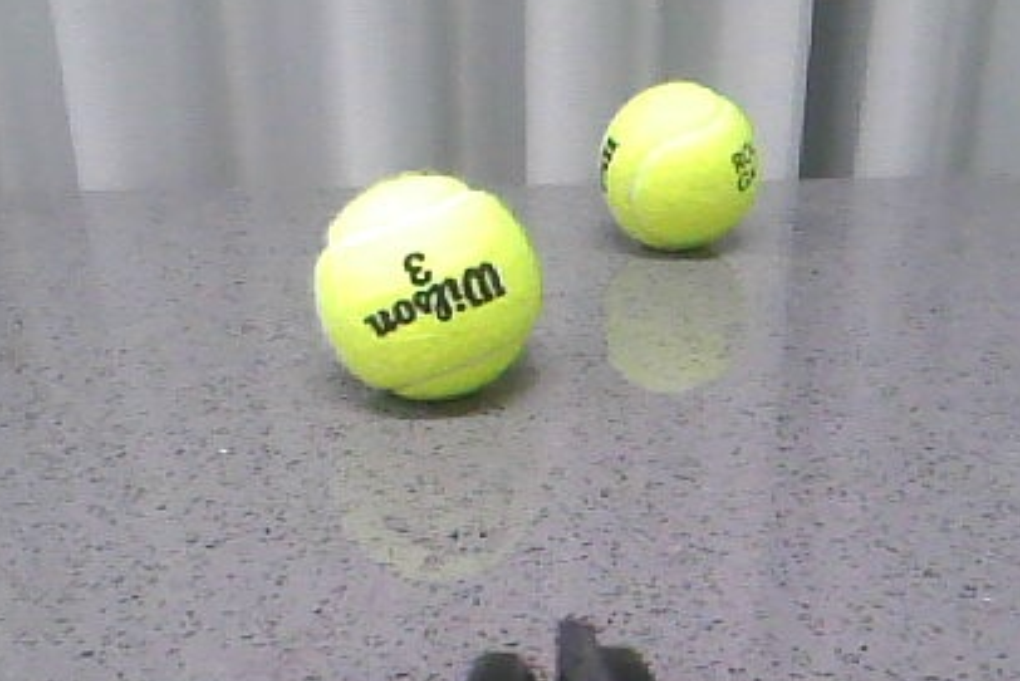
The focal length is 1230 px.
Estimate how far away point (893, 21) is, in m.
0.631
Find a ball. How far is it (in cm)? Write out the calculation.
Position in the image: (428, 275)
Endpoints: (326, 251), (534, 325)
Size in the image = sqrt((534 - 326)^2 + (325 - 251)^2) = 221 px
True size ≈ 6.5 cm
Distance from the camera = focal length * true size / size in the image = 1230 * 6.5 / 221 = 36.2 cm
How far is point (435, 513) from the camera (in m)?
0.317
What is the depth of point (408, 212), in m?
0.354
